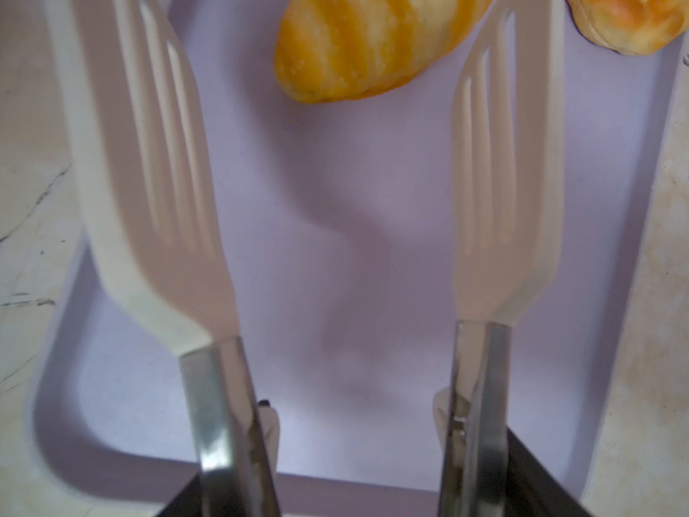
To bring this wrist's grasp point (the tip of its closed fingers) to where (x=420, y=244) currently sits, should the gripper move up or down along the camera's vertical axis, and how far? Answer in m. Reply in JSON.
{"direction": "up", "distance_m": 0.055}

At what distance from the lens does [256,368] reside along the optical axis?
13.3 centimetres

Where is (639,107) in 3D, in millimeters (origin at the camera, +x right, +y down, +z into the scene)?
(194, -93, 173)

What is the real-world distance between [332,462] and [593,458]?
0.15m

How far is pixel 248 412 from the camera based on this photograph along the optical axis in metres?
0.06

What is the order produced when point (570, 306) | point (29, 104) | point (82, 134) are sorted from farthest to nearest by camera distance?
point (570, 306) > point (29, 104) > point (82, 134)

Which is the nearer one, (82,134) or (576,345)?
(82,134)

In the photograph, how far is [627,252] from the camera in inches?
6.65

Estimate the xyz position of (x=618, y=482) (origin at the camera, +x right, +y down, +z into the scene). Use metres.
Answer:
(0.185, 0.142, 0.184)

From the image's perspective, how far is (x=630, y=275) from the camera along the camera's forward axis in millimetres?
165

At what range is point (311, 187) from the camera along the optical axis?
0.441 feet

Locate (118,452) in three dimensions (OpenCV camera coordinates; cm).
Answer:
(-8.9, 7.2, 12.4)

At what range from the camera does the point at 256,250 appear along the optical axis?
131mm

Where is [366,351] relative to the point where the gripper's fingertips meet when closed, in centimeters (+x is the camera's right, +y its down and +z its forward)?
(0.5, -0.6, 4.7)

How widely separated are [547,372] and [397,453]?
99 mm

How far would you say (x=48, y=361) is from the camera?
0.390 feet

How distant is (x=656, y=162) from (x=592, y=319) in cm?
10.2

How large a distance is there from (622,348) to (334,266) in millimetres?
203

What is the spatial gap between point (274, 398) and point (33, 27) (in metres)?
0.16

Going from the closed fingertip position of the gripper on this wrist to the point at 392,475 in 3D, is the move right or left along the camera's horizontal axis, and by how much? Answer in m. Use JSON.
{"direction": "right", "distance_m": 0.019}

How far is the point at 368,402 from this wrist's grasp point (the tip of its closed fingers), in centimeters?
5.2

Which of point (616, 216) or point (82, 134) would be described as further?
point (616, 216)

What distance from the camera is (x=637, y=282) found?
183 millimetres

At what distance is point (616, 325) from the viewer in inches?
6.53

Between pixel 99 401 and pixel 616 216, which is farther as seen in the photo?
pixel 616 216

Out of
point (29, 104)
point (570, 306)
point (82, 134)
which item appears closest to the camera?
point (82, 134)

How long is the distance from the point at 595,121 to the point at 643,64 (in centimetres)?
5.7
